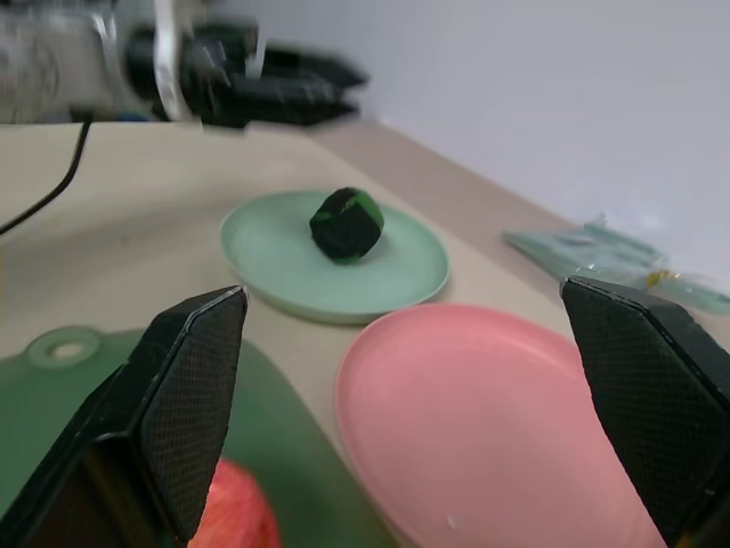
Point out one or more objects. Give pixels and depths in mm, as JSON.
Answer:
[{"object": "ball", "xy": [348, 225], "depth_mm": 375}]

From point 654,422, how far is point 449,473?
0.593 ft

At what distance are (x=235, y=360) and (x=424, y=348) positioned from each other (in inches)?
9.10

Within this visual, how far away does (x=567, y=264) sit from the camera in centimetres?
43.4

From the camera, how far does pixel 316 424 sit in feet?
0.817

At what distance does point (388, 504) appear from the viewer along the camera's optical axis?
0.687ft

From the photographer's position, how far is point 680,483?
65 mm

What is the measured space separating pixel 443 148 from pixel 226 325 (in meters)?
0.644

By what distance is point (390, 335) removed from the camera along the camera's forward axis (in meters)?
0.313

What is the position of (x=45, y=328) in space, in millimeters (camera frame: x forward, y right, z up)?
(278, -196, -35)

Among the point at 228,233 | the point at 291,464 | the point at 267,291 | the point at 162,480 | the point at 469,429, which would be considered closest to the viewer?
the point at 162,480

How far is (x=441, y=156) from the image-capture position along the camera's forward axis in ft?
2.259

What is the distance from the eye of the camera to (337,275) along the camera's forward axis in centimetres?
37.6

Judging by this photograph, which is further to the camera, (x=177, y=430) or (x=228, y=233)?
(x=228, y=233)

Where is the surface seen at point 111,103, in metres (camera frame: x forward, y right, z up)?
(0.277, -0.154, 0.105)

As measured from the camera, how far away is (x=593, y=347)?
8.8 cm

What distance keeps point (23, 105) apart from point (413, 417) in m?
0.288

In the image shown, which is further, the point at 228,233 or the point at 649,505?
the point at 228,233
